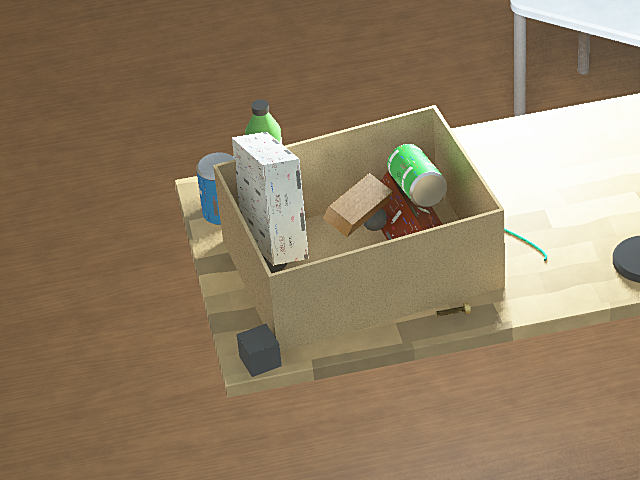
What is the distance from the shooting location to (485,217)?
3.196 meters

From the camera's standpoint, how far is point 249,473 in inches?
163.34

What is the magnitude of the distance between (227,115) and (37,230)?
1.982 feet

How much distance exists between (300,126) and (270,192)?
184.5 cm

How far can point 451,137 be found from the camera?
335.5 centimetres

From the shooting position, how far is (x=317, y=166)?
3405 mm

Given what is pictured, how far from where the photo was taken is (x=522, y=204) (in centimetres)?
346.6

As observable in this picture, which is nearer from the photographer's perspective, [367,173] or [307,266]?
[307,266]

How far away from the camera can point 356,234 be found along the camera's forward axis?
3.431 meters

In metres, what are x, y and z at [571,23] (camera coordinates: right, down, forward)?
(0.568, -0.489, 4.497)

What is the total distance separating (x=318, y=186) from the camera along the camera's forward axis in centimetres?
343.4

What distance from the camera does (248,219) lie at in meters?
3.323

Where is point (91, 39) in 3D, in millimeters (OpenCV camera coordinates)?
(-614, -539, 5349)

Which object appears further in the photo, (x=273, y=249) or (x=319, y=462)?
(x=319, y=462)

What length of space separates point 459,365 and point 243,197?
1.155m

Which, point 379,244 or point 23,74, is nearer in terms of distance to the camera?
point 379,244

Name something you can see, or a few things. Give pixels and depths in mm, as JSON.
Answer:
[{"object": "block", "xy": [357, 205], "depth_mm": 3287}, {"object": "cube", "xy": [259, 350], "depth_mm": 3164}]

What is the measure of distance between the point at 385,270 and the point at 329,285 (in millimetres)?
95
